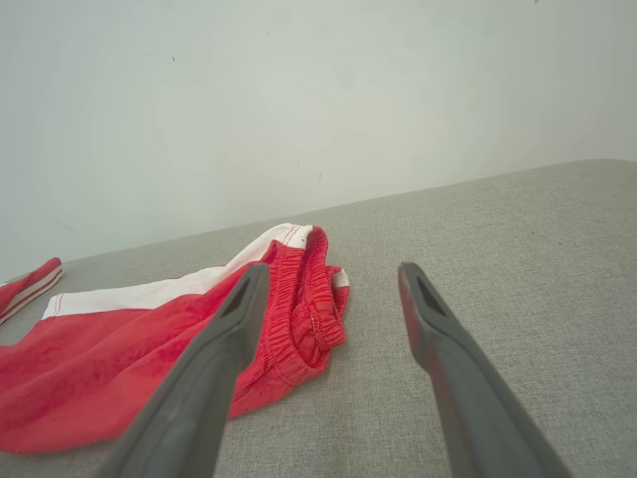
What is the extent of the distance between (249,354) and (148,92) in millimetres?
602

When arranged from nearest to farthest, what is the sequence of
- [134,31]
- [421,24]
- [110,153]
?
[421,24] → [134,31] → [110,153]

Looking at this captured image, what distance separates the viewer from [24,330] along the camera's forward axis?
1.169 ft

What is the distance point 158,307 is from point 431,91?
48.0 centimetres

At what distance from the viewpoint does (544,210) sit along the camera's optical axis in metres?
0.304

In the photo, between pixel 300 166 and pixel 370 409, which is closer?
pixel 370 409

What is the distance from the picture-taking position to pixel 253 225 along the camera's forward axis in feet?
1.504

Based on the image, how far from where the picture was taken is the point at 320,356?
0.208 metres

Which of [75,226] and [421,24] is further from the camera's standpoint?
[75,226]

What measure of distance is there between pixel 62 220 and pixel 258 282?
0.787m

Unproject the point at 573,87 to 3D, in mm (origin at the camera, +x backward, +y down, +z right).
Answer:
(-468, -238, 399)

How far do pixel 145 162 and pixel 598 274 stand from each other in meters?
0.674

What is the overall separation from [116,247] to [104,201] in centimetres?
10.4

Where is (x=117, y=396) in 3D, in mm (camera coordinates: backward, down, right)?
(-216, 102, -129)

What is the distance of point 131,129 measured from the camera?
1.929 ft

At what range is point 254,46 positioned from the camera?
50.2 centimetres

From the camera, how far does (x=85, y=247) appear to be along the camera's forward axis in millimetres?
724

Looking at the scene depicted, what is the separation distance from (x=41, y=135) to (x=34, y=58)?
131 mm

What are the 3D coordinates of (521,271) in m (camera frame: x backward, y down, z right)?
(-0.238, 0.025, 0.156)

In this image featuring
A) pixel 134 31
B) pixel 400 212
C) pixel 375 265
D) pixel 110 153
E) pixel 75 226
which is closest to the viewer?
pixel 375 265

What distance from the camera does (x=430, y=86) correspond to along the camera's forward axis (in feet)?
1.631

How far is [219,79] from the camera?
0.531 m
